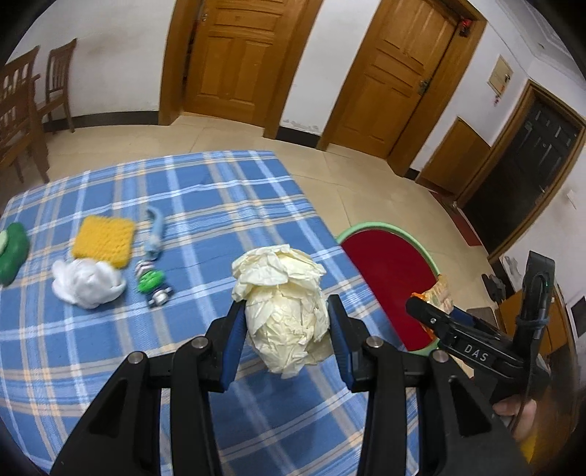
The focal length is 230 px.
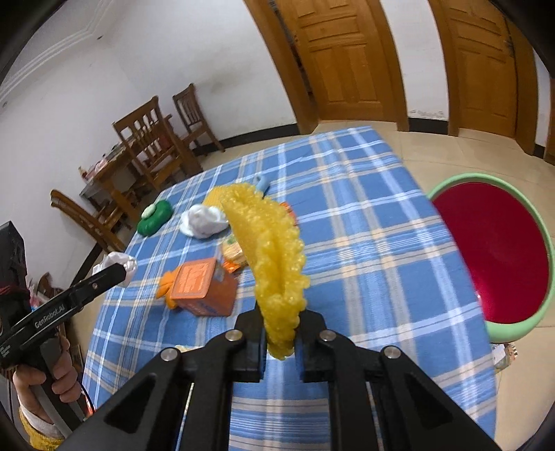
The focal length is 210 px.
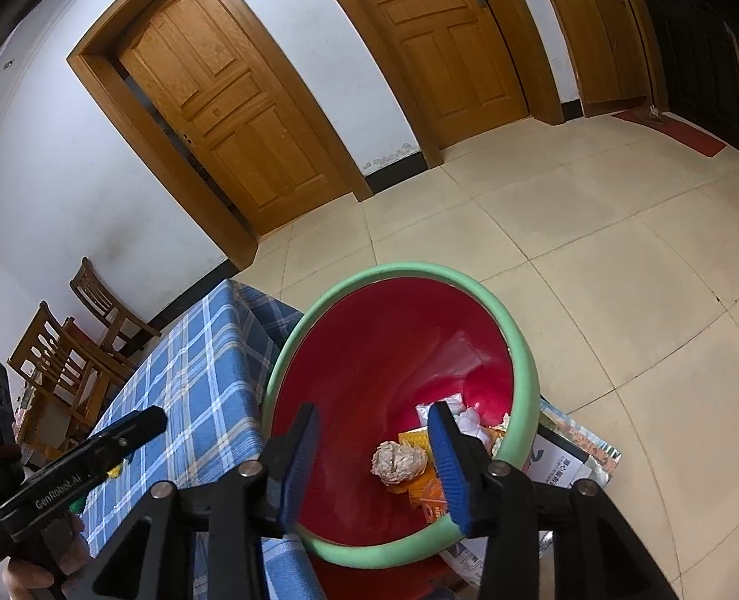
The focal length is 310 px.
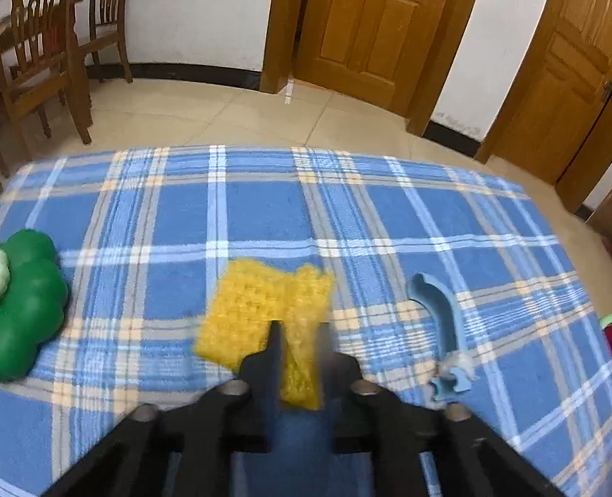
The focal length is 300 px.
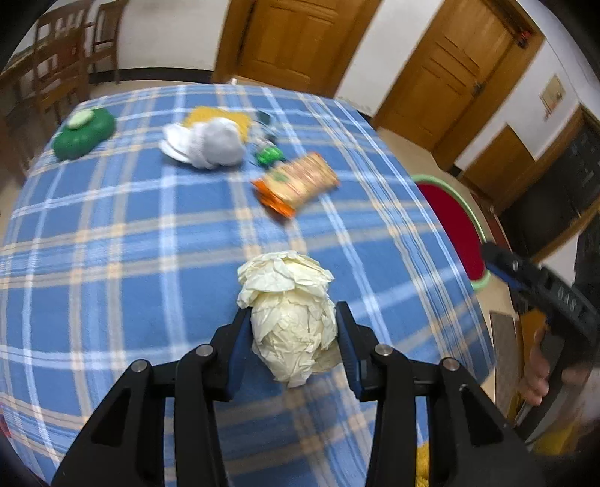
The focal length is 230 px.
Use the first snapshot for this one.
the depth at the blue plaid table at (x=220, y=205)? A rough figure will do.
284 millimetres
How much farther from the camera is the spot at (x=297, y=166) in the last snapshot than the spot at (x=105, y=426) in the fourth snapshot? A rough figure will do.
121 millimetres
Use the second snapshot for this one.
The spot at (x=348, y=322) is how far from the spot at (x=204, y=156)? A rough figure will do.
2729 millimetres
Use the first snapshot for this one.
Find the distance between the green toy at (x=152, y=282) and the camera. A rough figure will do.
175 millimetres
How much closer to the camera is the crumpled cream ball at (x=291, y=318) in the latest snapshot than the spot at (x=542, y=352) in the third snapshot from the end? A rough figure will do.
597 millimetres
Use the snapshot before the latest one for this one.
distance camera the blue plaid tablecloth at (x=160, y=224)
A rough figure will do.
173 millimetres
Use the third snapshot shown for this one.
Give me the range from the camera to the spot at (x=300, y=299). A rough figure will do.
1379 millimetres
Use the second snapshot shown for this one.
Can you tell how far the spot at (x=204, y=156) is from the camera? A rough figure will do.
2437 millimetres
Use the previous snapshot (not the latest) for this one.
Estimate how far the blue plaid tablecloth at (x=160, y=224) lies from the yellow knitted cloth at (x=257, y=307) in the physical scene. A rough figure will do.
90 millimetres
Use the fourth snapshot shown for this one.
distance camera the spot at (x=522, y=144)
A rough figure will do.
1553 millimetres
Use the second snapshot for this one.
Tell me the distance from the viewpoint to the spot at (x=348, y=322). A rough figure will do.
159 millimetres
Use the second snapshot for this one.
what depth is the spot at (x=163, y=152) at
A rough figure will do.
1332 millimetres
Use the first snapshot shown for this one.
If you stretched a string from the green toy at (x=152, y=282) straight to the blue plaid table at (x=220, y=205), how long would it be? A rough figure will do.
141 millimetres
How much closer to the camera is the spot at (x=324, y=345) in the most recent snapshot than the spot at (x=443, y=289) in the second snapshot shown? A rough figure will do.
39 millimetres
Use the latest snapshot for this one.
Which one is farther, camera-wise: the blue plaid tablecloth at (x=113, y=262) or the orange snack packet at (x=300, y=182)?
the orange snack packet
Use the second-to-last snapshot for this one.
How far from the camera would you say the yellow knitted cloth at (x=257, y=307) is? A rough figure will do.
136 millimetres
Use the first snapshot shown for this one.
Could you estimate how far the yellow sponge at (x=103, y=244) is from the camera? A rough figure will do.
180 millimetres
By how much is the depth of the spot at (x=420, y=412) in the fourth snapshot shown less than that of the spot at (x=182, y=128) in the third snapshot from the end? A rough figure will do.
1467 millimetres
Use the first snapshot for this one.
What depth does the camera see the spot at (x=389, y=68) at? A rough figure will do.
1378 millimetres
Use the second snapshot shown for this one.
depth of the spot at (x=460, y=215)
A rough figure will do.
263 millimetres
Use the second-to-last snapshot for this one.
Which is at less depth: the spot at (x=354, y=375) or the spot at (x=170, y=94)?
the spot at (x=354, y=375)
